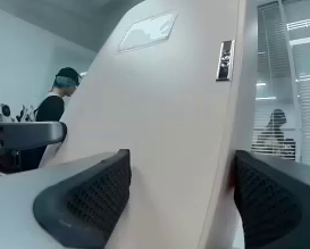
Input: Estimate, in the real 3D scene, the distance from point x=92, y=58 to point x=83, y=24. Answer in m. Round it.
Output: The distance is about 0.71 m.
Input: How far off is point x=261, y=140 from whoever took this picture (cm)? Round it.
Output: Point x=261, y=140 sits about 112 cm away.
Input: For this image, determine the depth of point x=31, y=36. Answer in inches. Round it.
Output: About 93 in from the camera.
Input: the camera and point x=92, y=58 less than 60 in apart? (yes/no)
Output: no
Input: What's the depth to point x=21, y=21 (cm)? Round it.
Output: Roughly 218 cm.
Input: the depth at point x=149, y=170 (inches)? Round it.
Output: Around 5 in.
